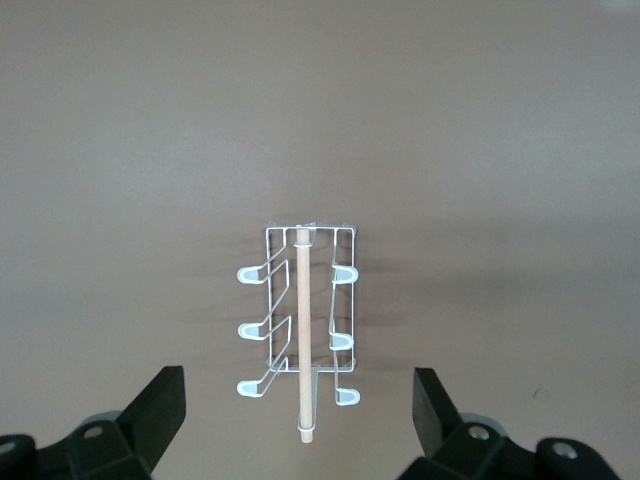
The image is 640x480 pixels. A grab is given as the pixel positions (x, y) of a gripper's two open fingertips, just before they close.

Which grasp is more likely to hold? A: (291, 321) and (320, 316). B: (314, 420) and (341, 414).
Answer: A

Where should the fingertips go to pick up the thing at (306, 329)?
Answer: [[292, 332], [320, 331]]

